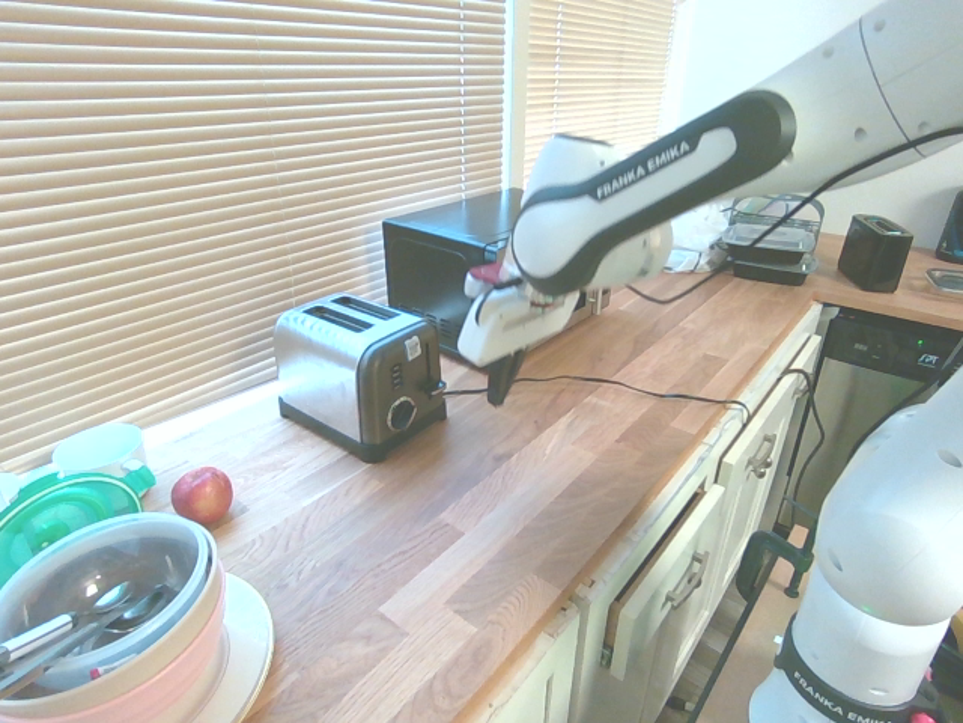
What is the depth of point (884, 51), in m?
0.400
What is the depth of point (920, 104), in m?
0.403
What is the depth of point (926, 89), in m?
0.396
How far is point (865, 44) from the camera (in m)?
0.408
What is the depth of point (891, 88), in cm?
40.4
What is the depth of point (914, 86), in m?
0.398
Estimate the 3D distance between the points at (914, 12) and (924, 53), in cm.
2.7
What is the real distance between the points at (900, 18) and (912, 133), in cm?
7.5
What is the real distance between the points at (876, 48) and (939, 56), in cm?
3.7
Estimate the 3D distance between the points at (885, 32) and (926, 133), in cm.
7.6
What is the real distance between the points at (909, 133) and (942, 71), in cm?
4.5
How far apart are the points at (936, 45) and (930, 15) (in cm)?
1.9
